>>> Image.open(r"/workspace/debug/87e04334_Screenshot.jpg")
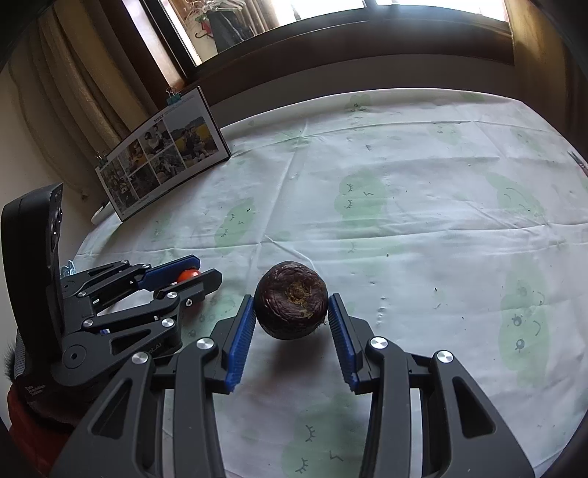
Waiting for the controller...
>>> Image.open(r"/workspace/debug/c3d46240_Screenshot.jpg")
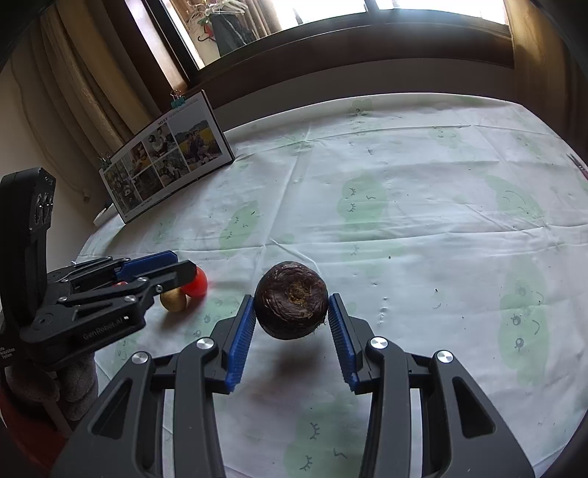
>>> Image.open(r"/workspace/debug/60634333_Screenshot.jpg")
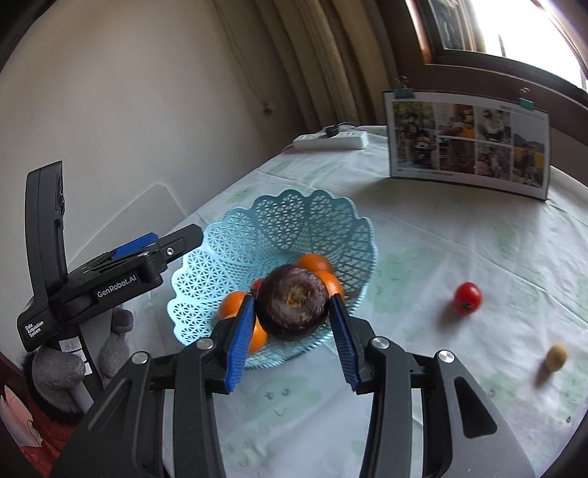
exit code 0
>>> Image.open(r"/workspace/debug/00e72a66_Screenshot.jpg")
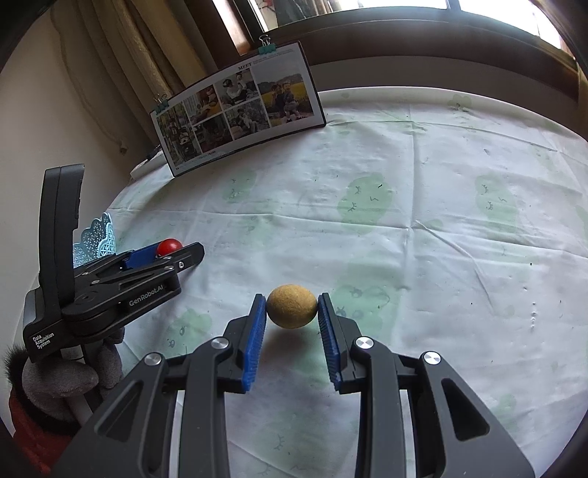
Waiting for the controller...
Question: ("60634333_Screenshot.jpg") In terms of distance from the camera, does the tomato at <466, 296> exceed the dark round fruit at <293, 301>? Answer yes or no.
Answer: yes

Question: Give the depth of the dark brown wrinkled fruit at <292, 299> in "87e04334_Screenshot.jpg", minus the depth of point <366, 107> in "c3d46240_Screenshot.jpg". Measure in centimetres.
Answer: -19.7

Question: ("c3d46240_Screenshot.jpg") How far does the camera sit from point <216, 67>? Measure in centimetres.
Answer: 61.9

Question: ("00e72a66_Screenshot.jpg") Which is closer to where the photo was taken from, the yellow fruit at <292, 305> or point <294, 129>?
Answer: yellow fruit at <292, 305>

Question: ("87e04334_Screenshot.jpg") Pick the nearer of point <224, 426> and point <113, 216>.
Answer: point <224, 426>

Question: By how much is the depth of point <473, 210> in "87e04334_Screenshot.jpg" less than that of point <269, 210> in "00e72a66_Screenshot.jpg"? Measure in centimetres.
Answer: 7.9

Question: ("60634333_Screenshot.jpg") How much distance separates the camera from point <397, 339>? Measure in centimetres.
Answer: 16.2

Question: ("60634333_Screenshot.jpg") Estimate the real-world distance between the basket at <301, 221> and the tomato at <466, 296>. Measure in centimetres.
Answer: 20.4

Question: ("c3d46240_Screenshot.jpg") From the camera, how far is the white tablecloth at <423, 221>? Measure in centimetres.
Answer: 15.1

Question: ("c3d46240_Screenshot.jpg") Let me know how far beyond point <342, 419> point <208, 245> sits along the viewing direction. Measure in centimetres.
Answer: 13.8

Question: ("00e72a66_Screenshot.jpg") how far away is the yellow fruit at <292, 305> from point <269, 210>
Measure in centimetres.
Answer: 11.8

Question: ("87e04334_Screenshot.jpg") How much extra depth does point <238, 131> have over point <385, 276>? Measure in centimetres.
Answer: 26.1

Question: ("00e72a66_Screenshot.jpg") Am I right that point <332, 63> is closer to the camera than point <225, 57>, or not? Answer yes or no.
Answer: yes

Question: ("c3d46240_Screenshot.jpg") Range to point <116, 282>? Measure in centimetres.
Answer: 14.2

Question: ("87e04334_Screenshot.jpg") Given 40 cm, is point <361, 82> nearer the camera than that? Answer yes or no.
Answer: no

